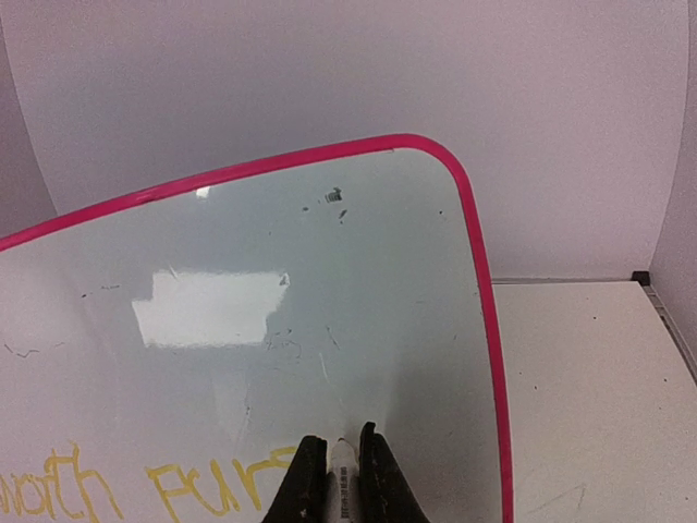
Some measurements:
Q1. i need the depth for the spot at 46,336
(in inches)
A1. about 5.2 inches

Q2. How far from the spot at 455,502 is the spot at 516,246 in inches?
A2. about 17.0 inches

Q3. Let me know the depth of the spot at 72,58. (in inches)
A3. about 19.2 inches

